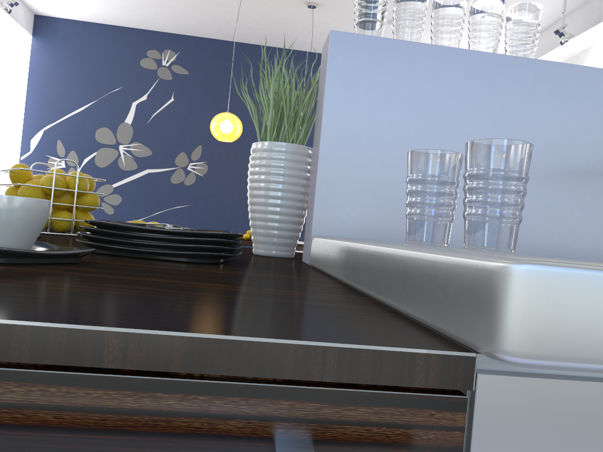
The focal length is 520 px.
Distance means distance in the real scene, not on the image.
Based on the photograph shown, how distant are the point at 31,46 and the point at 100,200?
225cm

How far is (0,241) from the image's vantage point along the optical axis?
0.53 meters

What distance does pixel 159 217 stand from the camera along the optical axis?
7.18 m

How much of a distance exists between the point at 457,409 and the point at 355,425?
0.06m

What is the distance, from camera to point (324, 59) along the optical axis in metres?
1.04

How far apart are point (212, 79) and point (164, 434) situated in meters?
7.42

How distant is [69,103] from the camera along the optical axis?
7.04 meters

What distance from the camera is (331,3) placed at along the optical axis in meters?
5.83

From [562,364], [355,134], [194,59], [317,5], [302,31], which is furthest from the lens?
[194,59]

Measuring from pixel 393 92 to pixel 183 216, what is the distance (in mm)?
6468

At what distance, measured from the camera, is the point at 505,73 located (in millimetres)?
1030

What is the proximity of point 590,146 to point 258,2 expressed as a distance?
5.58 meters

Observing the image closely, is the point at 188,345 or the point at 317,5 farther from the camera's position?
the point at 317,5

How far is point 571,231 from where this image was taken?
1.04 metres

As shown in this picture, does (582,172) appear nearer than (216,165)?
Yes

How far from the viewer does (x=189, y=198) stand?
7.22 metres

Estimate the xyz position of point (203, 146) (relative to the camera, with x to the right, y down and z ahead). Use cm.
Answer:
(-136, -110, 725)

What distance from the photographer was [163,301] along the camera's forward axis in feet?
1.19

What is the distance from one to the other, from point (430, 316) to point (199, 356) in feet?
0.54

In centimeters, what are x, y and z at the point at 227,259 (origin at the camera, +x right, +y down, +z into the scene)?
(-12, 5, 83)

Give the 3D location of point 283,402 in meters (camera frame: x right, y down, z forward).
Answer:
(-0.01, 0.09, 0.27)

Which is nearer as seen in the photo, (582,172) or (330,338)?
(330,338)

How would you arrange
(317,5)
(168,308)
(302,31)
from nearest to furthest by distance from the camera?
1. (168,308)
2. (317,5)
3. (302,31)
